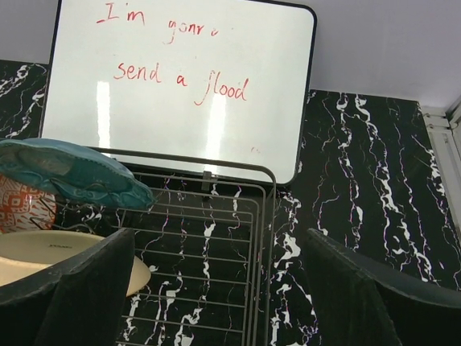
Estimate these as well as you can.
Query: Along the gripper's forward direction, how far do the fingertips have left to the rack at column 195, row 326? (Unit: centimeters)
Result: 5.2 cm
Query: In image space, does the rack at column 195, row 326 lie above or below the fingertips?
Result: Below
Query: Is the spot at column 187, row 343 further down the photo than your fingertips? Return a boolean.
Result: True
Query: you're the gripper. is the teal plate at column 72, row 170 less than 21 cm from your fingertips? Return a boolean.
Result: False
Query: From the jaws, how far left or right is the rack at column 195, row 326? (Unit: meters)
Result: Left by 0.029 m
